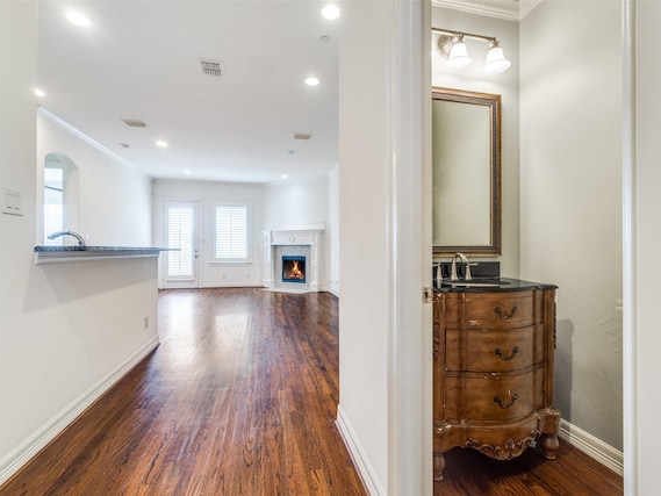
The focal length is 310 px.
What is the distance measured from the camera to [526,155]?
1970 mm

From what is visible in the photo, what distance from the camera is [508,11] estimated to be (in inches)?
77.4

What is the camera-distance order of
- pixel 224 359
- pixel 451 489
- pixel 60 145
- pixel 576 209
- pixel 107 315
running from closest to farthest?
pixel 451 489 → pixel 576 209 → pixel 107 315 → pixel 224 359 → pixel 60 145

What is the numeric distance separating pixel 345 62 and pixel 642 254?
176cm

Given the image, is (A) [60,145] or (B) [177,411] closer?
(B) [177,411]

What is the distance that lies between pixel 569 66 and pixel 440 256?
126 cm

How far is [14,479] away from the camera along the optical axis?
1385 mm

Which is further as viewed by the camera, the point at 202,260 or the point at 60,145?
the point at 202,260

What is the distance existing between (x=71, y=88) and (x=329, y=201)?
4862 mm

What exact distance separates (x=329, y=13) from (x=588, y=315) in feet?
8.49

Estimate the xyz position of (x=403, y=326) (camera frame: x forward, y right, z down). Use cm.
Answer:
(111, 26, 28)

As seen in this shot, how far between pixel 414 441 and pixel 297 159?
560cm

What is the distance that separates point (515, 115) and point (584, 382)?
163 centimetres

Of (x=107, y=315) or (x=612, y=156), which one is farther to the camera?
(x=107, y=315)

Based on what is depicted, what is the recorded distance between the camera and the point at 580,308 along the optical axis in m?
1.73

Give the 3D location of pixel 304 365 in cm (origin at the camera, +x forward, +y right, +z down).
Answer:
(274, -23, 105)

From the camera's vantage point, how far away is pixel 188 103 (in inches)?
145

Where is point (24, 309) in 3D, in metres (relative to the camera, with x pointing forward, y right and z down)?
(1.52, -1.53, 0.31)

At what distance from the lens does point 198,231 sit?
7.91m

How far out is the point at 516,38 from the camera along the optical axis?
2003mm

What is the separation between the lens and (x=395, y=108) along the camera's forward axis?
1.13 metres

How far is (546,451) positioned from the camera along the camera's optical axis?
1618mm

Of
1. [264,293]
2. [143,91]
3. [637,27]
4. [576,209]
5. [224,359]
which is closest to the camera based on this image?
[637,27]
